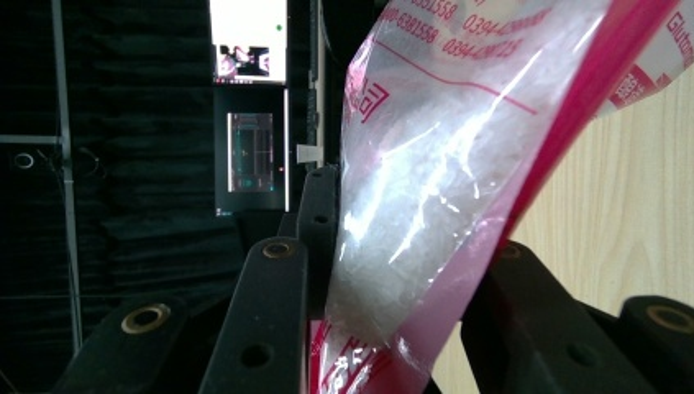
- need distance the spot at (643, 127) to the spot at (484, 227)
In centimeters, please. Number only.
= 24.0
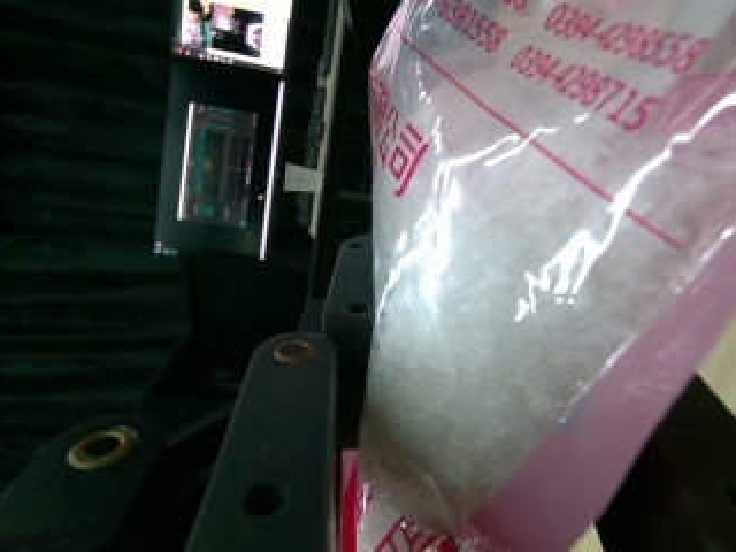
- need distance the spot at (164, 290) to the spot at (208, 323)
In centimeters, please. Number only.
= 29.0
